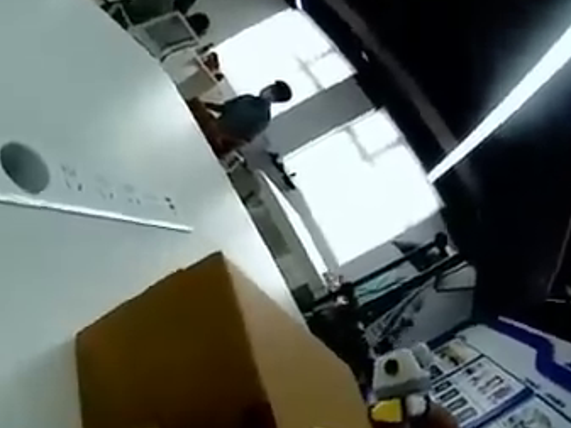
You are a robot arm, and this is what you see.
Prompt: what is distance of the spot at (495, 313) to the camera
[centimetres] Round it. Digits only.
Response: 428

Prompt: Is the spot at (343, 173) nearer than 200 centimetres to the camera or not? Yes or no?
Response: no

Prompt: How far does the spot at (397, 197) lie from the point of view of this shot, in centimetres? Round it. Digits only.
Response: 497

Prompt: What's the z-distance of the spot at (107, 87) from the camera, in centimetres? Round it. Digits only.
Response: 45

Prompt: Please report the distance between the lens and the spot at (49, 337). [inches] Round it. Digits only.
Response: 6

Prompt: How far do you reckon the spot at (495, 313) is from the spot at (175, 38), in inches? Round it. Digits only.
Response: 197

